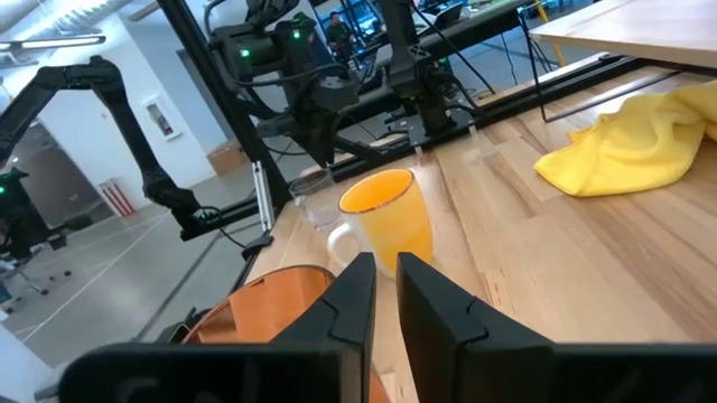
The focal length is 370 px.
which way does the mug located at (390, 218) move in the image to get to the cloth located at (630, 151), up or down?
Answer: up
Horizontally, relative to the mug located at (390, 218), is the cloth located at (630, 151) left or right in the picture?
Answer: right
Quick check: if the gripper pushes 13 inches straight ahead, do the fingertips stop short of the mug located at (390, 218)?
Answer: no
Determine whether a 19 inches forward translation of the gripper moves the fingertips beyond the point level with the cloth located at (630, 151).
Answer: yes
